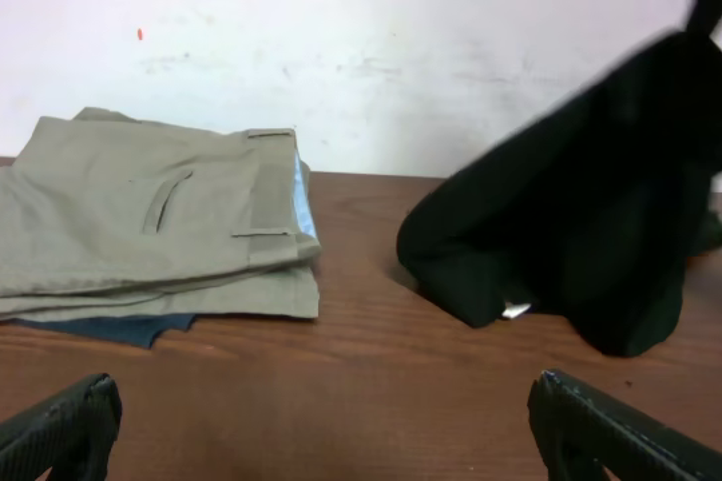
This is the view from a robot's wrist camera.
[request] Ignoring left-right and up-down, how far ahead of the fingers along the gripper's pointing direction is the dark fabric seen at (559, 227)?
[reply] 231 mm
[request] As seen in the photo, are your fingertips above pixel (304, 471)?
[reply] yes
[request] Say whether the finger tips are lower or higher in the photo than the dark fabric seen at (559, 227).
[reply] lower
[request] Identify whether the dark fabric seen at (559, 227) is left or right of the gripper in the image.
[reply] right
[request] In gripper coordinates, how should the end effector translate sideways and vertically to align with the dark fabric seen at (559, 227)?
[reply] right 178 mm; down 64 mm
